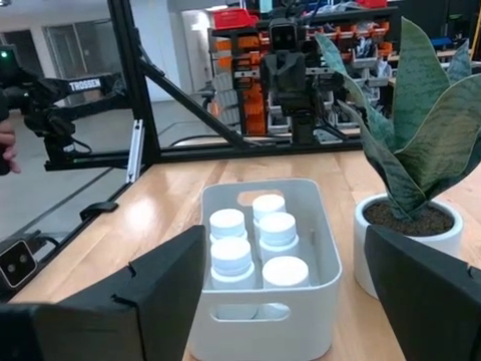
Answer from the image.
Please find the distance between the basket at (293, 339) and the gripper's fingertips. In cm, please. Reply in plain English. 16.2 centimetres, roughly.
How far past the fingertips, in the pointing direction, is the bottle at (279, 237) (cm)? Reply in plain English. Around 17.6 centimetres to go.
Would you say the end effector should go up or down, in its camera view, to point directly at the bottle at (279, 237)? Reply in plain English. Go down.
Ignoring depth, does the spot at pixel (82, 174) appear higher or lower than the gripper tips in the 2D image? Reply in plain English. In the 2D image, the spot at pixel (82, 174) appears higher than the gripper tips.
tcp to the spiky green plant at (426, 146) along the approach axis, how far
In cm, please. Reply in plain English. Still 13.1 centimetres.
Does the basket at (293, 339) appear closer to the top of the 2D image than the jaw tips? No.
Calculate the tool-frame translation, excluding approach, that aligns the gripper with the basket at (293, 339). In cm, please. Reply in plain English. It's 1.9 centimetres to the right and 13.6 centimetres down.
